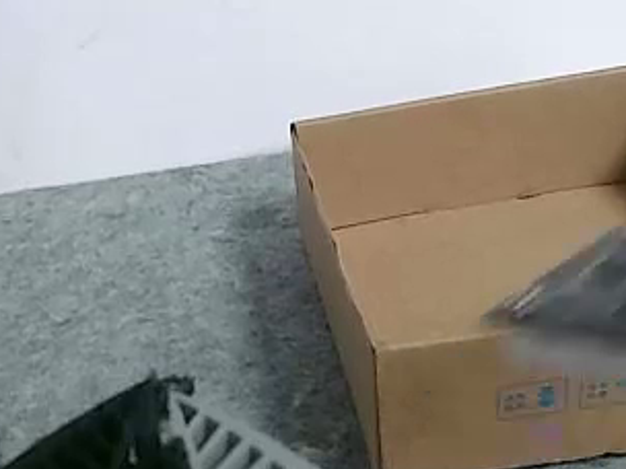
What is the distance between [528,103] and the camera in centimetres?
38.6

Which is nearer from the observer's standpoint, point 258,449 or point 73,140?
point 258,449

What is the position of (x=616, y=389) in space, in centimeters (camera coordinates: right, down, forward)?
(7.9, 4.1, 25.5)

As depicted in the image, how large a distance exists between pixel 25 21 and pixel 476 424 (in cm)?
28.4

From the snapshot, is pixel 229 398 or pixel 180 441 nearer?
pixel 180 441

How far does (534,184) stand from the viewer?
15.92 inches

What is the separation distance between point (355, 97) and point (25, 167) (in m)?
0.167

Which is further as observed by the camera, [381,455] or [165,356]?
[165,356]

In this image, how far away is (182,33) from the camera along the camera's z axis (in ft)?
1.425

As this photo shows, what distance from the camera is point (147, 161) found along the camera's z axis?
46.3 cm

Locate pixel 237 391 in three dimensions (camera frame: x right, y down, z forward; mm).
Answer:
(-26, 54, 317)

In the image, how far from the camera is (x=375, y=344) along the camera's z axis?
24.7cm

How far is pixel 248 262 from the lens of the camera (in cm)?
38.7

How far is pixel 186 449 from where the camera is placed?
11.5 cm

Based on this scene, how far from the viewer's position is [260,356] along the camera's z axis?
1.090 feet

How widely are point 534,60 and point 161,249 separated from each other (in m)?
0.204

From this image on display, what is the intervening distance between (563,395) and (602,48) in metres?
0.262

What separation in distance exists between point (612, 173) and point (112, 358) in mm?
223

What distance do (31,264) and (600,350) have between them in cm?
30.3

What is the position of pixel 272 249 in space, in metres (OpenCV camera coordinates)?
(-0.017, 0.007, 0.395)

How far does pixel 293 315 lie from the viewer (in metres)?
0.352

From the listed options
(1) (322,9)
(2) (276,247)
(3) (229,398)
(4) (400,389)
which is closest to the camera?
(4) (400,389)

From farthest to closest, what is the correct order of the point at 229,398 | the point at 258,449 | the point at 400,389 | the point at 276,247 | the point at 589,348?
1. the point at 276,247
2. the point at 229,398
3. the point at 400,389
4. the point at 589,348
5. the point at 258,449
